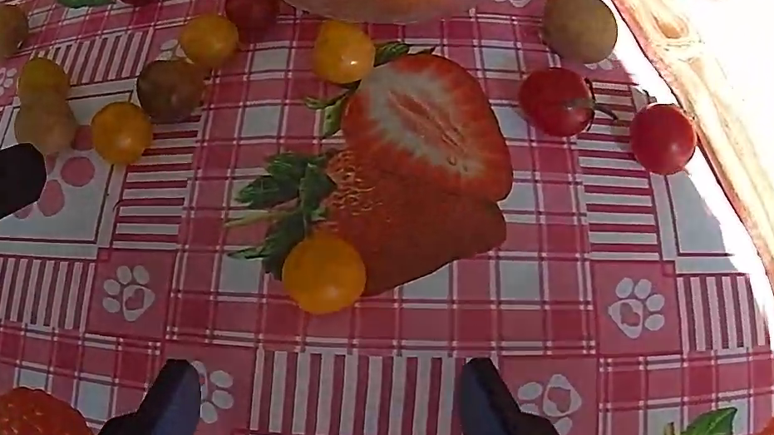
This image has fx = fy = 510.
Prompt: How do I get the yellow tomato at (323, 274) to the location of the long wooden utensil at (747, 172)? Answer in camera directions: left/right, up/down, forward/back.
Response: 0.140 meters right, 0.031 meters up and 0.003 meters back

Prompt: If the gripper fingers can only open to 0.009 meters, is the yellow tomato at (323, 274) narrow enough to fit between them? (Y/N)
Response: N

